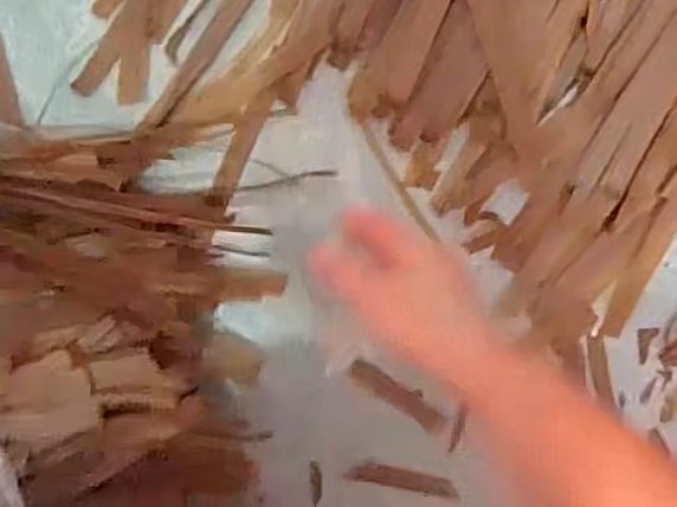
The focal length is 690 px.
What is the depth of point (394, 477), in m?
0.530
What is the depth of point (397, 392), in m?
0.535
